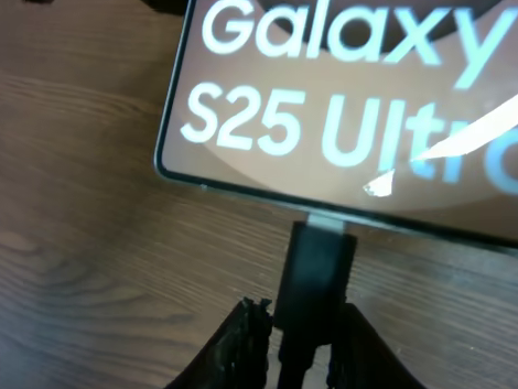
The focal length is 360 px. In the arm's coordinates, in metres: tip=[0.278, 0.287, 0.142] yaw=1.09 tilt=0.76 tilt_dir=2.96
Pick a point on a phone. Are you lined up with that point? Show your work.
Phone: pixel (396, 114)
Where the gripper would land, going straight down: (303, 320)
Gap right in the picture: about 0.028 m
Gap up in the picture: about 0.035 m
Picture right, in the arm's axes = (cos(yaw), sin(yaw)) = (cos(1.09), sin(1.09)) = (0.462, 0.887)
Picture up, in the arm's axes = (-sin(yaw), cos(yaw)) = (-0.887, 0.462)
Move = gap right * picture right + gap up * picture up = 0.028 * (0.462, 0.887) + 0.035 * (-0.887, 0.462) = (-0.018, 0.041) m
Goal = tip + move = (0.278, 0.287) + (-0.018, 0.041) = (0.260, 0.328) m
Distance to move = sqrt((-0.018)^2 + 0.041^2) = 0.045 m
Lined up (within 0.02 m)? 0.045 >= 0.02, so no
